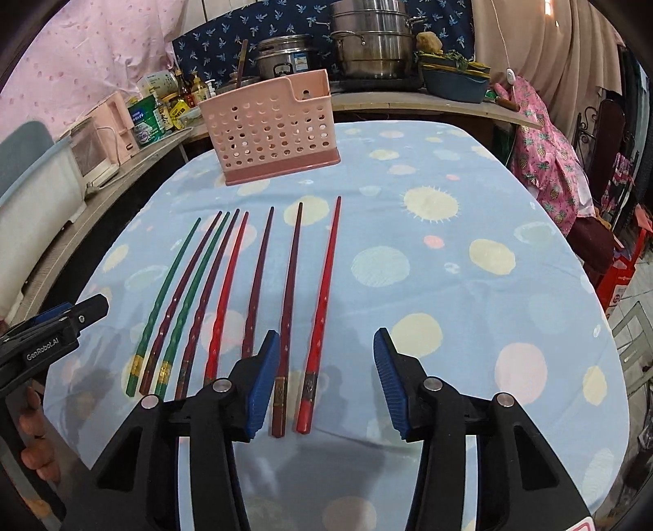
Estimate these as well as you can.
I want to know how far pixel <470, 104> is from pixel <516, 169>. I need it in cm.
approximately 28.2 centimeters
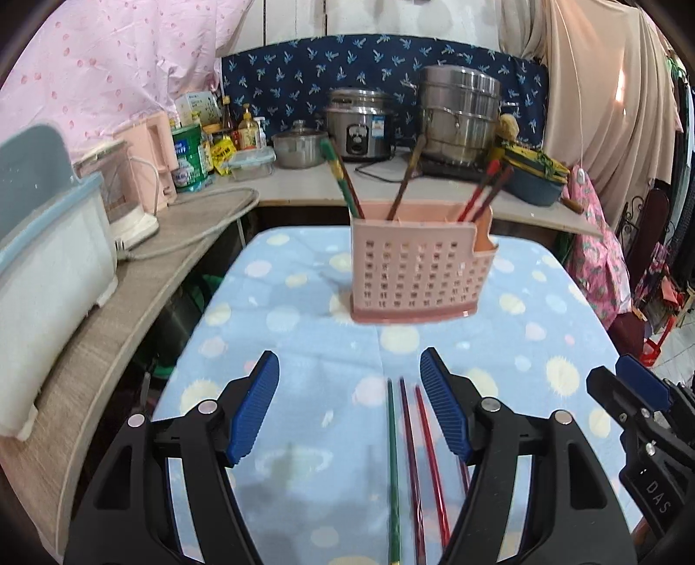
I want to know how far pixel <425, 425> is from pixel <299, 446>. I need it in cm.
approximately 12.9 centimeters
